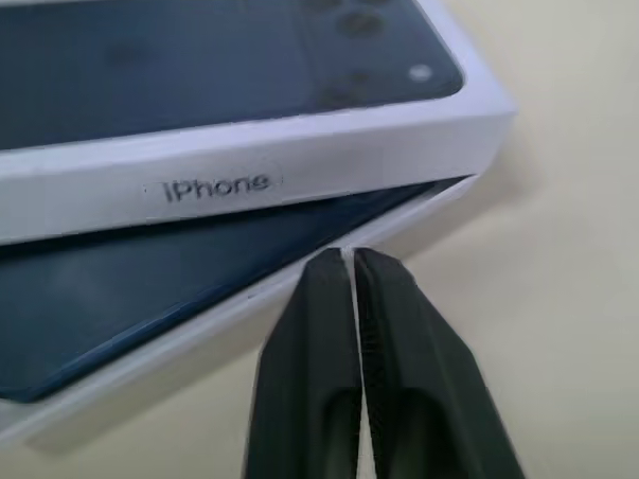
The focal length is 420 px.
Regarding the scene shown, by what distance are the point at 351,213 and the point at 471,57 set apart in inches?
2.40

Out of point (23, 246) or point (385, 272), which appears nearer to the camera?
point (385, 272)

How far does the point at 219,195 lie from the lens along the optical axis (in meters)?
0.109

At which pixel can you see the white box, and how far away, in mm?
[177, 347], 113 mm

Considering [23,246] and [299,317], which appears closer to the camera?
[299,317]

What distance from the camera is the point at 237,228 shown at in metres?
0.116

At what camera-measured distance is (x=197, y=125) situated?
102 mm

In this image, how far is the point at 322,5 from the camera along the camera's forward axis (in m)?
0.132

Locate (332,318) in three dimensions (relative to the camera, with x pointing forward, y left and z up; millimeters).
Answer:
(69, -2, -13)

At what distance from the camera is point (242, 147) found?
101mm

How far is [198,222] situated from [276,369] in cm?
6.4

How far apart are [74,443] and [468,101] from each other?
0.149 metres

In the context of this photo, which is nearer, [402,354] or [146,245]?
[402,354]

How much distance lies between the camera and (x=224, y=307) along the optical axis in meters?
0.115

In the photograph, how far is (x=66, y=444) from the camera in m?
0.118

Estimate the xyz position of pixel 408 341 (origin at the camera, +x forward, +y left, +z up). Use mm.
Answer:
(65, -14, -16)

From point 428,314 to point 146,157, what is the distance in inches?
2.80

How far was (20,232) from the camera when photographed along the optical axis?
10.4 cm
